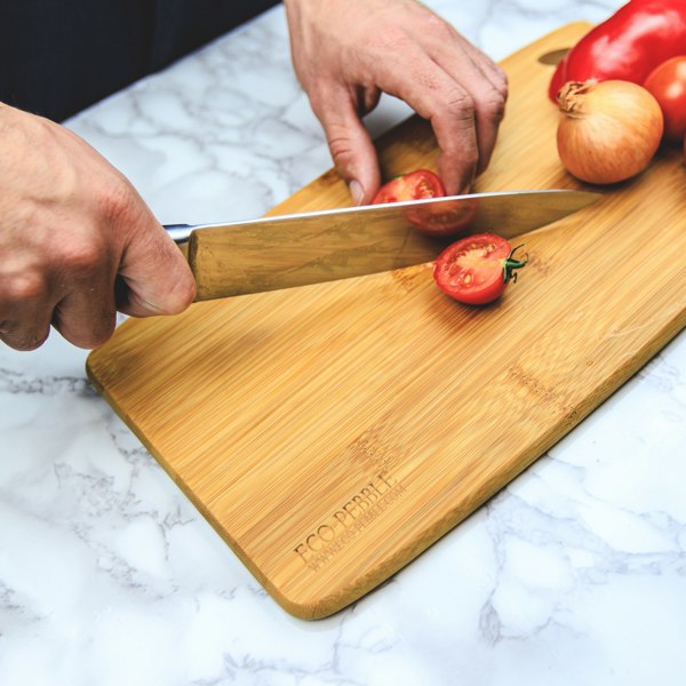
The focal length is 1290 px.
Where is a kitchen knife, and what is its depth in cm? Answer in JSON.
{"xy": [353, 238], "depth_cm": 71.3}
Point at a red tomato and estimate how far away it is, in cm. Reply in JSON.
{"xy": [476, 269], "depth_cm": 70.4}
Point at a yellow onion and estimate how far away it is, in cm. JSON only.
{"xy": [607, 129], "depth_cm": 72.5}
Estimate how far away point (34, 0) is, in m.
0.82
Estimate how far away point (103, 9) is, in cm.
84.6
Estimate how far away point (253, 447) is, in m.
0.67
